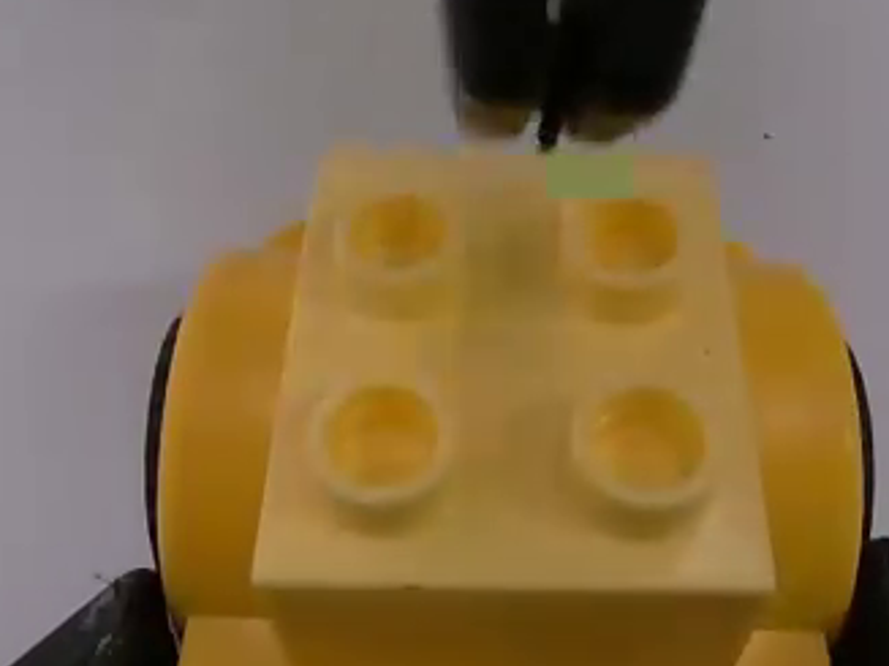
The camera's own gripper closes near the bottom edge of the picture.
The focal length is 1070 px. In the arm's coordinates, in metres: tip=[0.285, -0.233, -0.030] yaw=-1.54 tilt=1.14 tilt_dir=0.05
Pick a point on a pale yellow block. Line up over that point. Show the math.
Pale yellow block: at (515, 517)
Going straight down, the gripper lands at: (488, 637)
Gap right in the picture: about 0.003 m
Gap up in the picture: about -0.004 m
Picture right, in the arm's axes = (cos(yaw), sin(yaw)) = (cos(-1.54), sin(-1.54)) = (0.031, -1.000)
Picture up, in the arm's axes = (-sin(yaw), cos(yaw)) = (1.000, 0.031)
Move = gap right * picture right + gap up * picture up = 0.003 * (0.031, -1.000) + (-0.004) * (1.000, 0.031) = (-0.004, -0.003) m
Goal = tip + move = (0.285, -0.233) + (-0.004, -0.003) = (0.281, -0.236) m
Distance to move = sqrt((-0.004)^2 + (-0.003)^2) = 0.005 m
Lined up already (within 0.02 m)? 0.005 < 0.02, so yes
